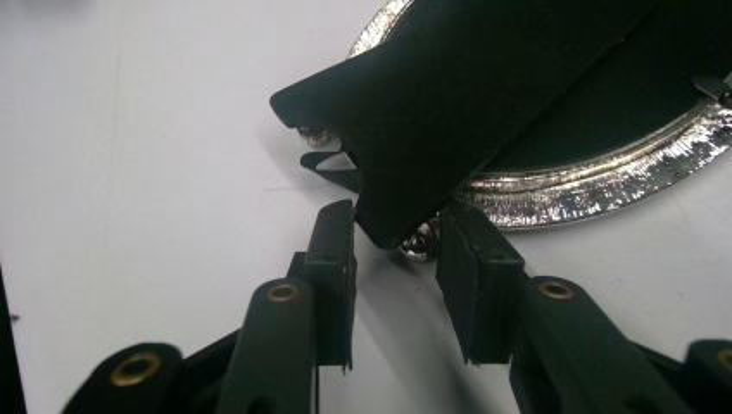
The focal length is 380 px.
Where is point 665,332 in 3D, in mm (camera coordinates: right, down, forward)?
(77, 32, 95)

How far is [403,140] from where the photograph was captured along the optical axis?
101mm

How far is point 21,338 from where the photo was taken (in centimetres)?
12.3

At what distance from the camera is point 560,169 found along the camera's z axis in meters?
0.113

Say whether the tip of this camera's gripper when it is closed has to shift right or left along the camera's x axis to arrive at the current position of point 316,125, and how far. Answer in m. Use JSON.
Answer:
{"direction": "left", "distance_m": 0.023}

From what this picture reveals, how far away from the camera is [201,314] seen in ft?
0.385

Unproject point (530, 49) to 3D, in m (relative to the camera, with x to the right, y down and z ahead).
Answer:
(0.054, -0.052, 0.123)

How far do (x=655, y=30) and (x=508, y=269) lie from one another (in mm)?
114

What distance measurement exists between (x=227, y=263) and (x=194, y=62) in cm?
10.1

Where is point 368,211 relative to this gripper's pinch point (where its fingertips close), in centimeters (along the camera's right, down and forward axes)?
(-0.8, -0.5, -1.8)

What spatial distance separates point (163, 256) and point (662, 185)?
6.26 inches

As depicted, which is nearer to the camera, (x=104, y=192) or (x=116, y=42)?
(x=104, y=192)

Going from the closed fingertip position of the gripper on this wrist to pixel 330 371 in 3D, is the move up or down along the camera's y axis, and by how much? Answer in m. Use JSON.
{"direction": "down", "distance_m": 0.039}

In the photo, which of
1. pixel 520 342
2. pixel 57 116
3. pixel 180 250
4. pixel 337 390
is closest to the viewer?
pixel 520 342

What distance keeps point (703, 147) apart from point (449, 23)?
0.087 metres

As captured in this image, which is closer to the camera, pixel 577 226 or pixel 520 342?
pixel 520 342

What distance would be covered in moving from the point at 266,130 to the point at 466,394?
11.3 cm

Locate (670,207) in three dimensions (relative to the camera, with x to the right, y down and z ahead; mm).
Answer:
(89, 0, 108)

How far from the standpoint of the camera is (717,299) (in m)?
0.096

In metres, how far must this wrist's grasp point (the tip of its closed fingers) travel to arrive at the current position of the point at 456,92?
0.049

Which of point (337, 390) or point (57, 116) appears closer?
point (337, 390)

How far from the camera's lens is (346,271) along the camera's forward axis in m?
0.071

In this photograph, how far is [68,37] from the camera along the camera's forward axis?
19.4cm

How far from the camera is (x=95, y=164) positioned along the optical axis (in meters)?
0.152

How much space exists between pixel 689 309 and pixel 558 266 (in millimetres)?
32

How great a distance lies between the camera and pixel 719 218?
10.5cm

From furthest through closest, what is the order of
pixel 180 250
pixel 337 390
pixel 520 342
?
pixel 180 250 → pixel 337 390 → pixel 520 342
